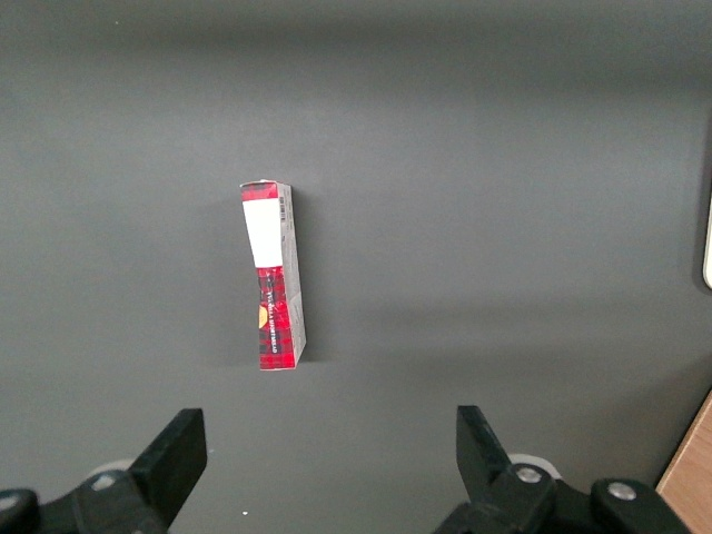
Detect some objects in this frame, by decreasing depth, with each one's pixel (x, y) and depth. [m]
white plastic object: [120, 464], 0.602 m
white plastic object: [544, 464], 0.572 m
red and white box: [267, 206], 0.448 m

